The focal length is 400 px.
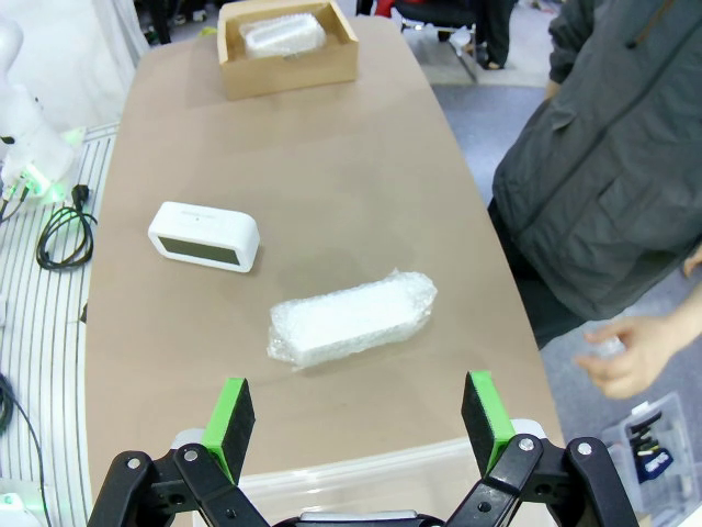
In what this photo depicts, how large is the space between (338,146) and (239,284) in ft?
0.895

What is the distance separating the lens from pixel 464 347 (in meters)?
0.477

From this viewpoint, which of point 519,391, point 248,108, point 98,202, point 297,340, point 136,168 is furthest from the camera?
point 98,202

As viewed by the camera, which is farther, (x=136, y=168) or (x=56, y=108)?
(x=56, y=108)

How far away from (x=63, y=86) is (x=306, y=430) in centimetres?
201.6

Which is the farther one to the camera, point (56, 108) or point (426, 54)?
point (426, 54)

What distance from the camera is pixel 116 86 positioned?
159.3cm

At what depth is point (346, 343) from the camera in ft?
1.339

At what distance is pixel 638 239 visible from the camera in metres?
0.435

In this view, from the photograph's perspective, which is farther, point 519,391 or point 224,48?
point 224,48

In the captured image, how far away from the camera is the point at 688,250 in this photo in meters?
0.404

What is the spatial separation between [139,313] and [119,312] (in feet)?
0.112

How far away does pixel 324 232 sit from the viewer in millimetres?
543

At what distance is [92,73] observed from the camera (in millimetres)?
1461

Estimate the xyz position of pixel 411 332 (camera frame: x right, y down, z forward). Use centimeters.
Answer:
(6.7, 6.8, 44.2)

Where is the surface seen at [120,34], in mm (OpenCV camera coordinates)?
(-1152, -1174, 1503)

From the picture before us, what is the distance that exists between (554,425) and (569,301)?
0.253 meters

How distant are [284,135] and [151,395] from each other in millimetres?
442

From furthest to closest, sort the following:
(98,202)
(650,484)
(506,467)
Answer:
(650,484), (98,202), (506,467)

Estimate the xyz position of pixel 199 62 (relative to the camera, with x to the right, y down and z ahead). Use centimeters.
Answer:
(-32.2, -44.0, 72.4)

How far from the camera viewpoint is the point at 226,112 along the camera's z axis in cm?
64.9

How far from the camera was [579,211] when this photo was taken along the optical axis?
0.506m

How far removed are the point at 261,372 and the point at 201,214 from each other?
20.5 centimetres
